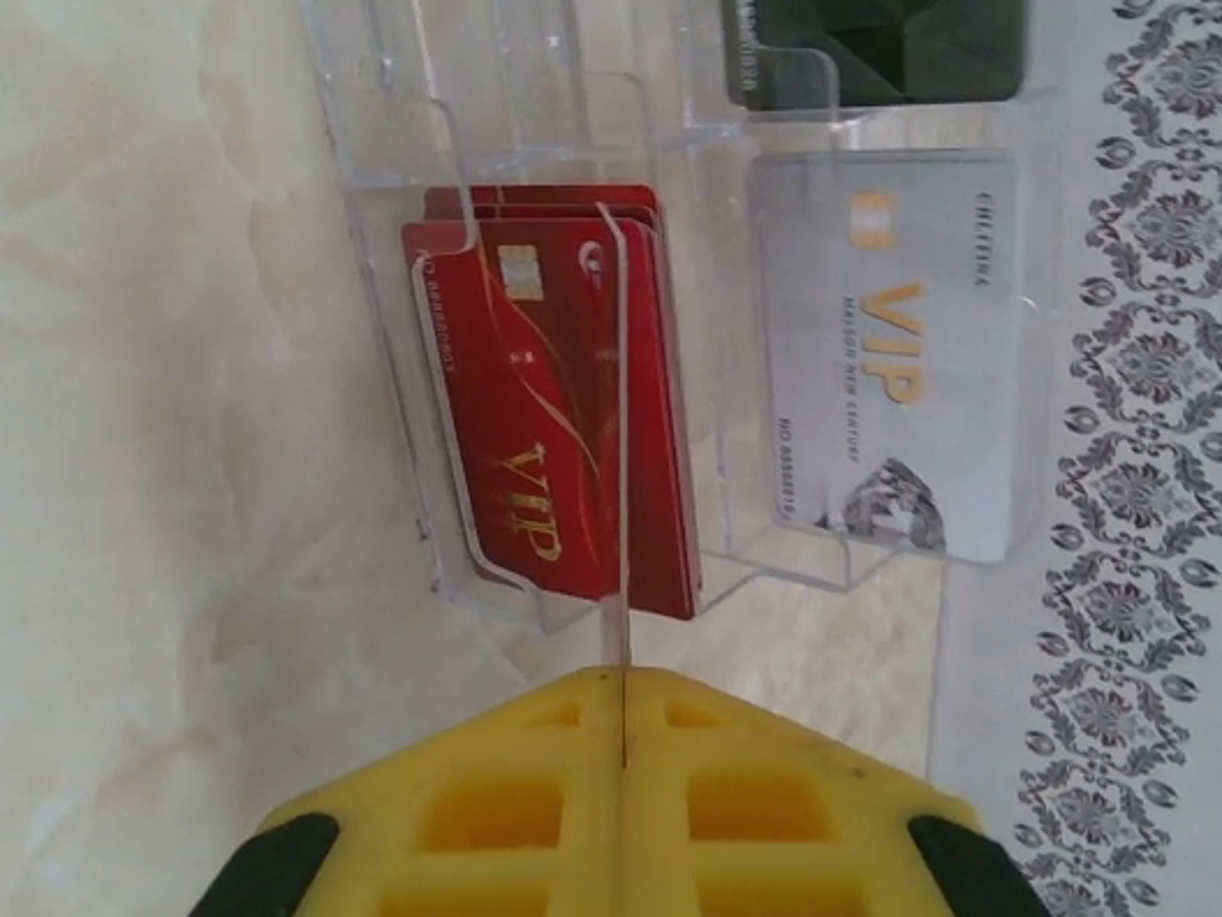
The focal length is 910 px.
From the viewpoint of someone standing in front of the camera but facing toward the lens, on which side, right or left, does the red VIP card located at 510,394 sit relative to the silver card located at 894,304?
Right.
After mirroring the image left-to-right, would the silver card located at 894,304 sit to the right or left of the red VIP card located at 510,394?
Left.
